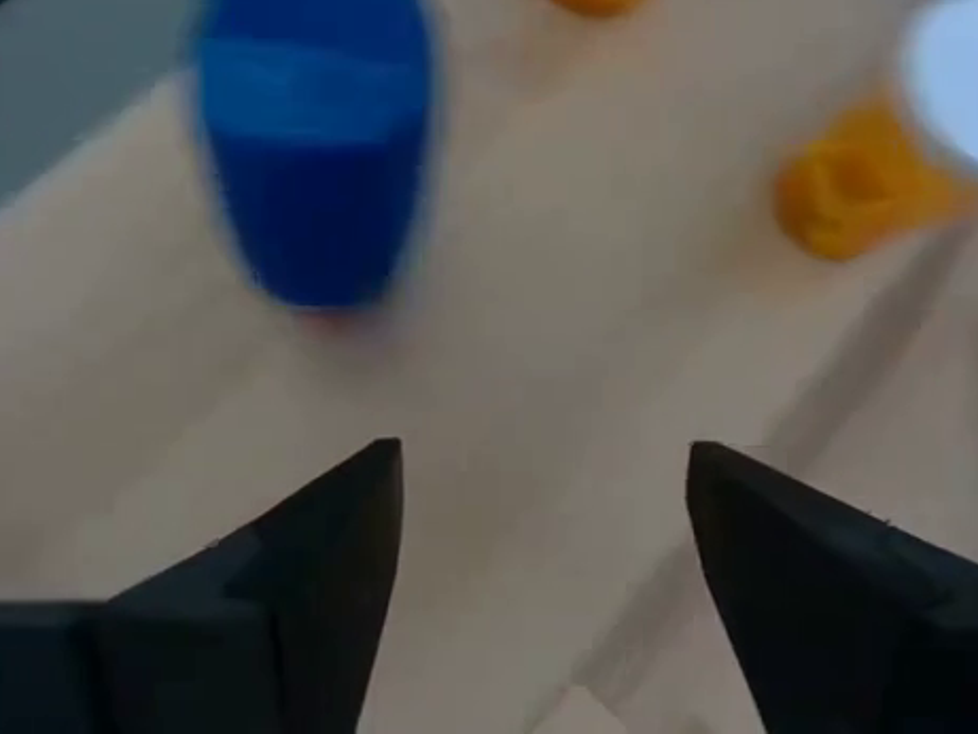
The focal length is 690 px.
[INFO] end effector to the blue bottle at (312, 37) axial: 18 millimeters.
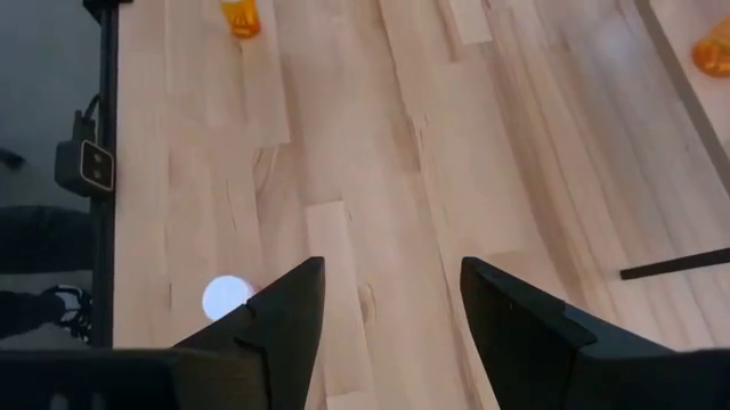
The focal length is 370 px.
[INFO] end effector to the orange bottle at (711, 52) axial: 213 millimeters.
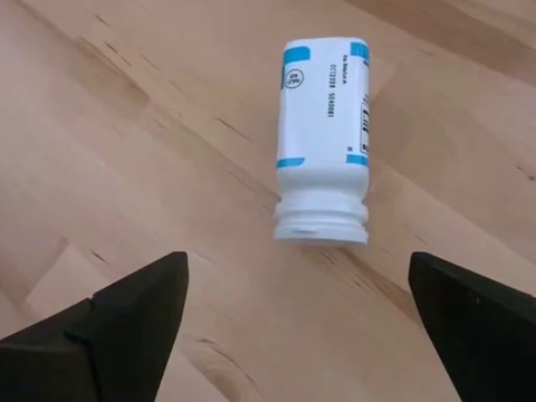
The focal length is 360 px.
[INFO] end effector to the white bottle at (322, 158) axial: 39 millimeters.
